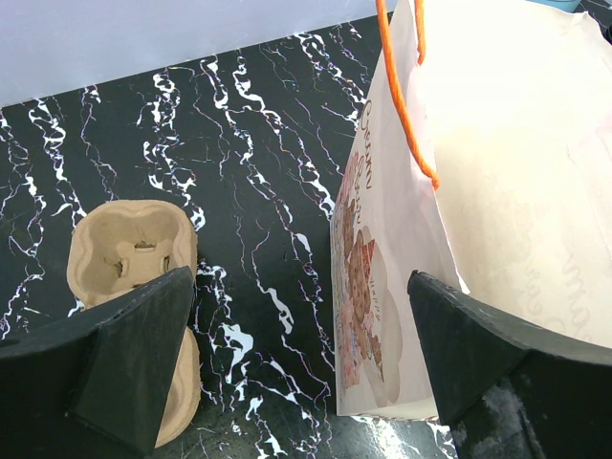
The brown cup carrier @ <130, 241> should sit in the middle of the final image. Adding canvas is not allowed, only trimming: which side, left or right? Right.
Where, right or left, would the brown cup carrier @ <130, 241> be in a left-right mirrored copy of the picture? Right.
